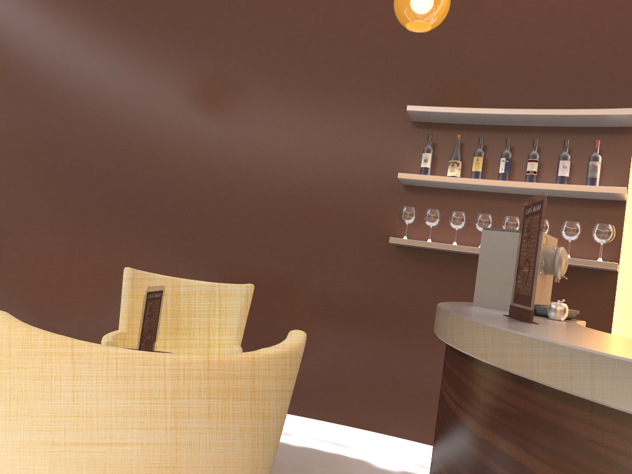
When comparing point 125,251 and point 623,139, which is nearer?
point 623,139

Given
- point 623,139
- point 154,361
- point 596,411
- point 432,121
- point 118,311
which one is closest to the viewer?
point 154,361

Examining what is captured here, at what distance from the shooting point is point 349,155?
12.7 ft

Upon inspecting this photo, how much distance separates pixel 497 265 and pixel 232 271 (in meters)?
2.15

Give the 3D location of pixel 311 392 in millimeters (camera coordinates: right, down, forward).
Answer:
(-28, 1085, 3824)

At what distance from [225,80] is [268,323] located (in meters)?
1.81

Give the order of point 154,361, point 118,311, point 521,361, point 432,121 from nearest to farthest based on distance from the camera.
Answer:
1. point 154,361
2. point 521,361
3. point 432,121
4. point 118,311

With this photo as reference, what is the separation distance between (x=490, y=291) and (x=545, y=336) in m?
1.04

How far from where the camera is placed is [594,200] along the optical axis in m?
3.32

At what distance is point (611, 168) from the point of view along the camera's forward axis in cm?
329

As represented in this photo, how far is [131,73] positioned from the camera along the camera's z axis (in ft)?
13.3

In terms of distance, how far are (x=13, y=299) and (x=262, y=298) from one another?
70.9 inches

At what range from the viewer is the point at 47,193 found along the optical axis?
13.1 feet

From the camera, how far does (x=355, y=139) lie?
3.88 metres

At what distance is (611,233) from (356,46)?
2.10 meters

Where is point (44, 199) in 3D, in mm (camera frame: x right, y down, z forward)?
(-1977, -272, 3990)

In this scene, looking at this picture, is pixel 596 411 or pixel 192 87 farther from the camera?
pixel 192 87

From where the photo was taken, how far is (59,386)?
102 centimetres

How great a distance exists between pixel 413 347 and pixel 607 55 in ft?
7.21

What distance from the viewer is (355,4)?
395 cm

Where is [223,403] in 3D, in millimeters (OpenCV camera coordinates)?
(-188, 341, 1118)

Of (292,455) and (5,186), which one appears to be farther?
(5,186)

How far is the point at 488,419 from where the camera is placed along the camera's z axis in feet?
4.78
